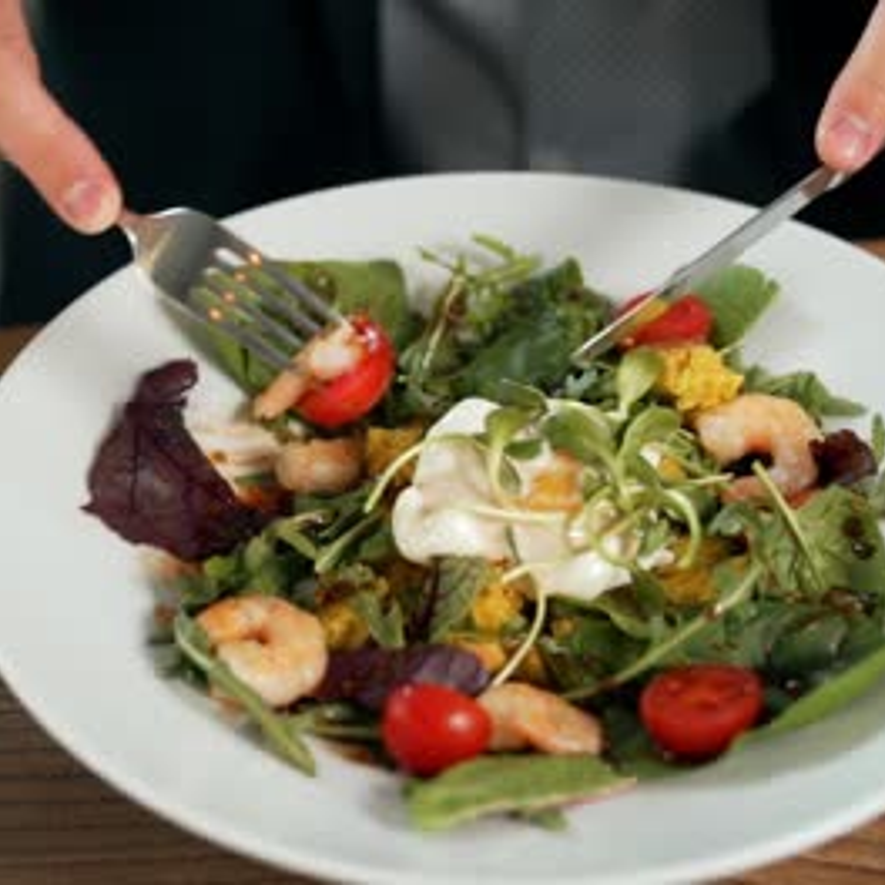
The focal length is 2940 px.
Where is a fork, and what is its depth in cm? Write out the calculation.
Position in the image: (226, 283)
Endpoints: (122, 212), (313, 336)
Size in the image = sqrt((313 - 122)^2 + (336 - 212)^2) = 228 px
Actual size ≈ 6.2 cm
Distance = focal length * actual size / size in the image = 2940 * 6.2 / 228 = 79.9 cm
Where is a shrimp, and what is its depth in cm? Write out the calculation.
Position in the image: (266, 645)
Endpoints: (209, 608), (320, 682)
Size in the image = sqrt((320 - 209)^2 + (682 - 608)^2) = 133 px
Actual size ≈ 3.2 cm
Distance = focal length * actual size / size in the image = 2940 * 3.2 / 133 = 70.7 cm
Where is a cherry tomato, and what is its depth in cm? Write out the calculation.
Position in the image: (698, 709)
Endpoints: (645, 722), (759, 692)
Size in the image = sqrt((759 - 645)^2 + (722 - 692)^2) = 118 px
Actual size ≈ 2.7 cm
Distance = focal length * actual size / size in the image = 2940 * 2.7 / 118 = 67.3 cm
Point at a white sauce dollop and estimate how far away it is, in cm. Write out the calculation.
Position in the image: (487, 534)
Endpoints: (414, 467), (608, 588)
Size in the image = sqrt((608 - 414)^2 + (588 - 467)^2) = 229 px
Actual size ≈ 5.7 cm
Distance = focal length * actual size / size in the image = 2940 * 5.7 / 229 = 73.2 cm
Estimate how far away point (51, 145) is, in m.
0.732
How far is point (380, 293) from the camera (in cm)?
84.0
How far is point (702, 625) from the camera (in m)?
0.706
